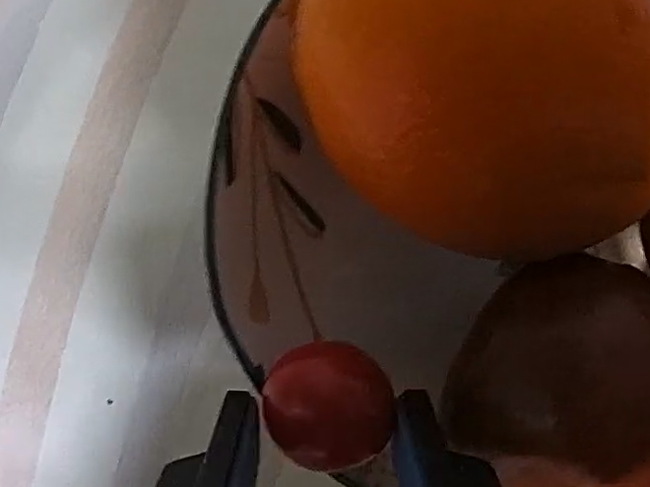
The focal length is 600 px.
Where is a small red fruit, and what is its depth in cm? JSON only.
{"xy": [324, 392], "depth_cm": 10.5}
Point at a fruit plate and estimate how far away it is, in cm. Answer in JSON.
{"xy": [302, 259], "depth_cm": 13.8}
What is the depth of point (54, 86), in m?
0.14
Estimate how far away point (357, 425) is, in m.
0.11
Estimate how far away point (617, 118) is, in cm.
8.6
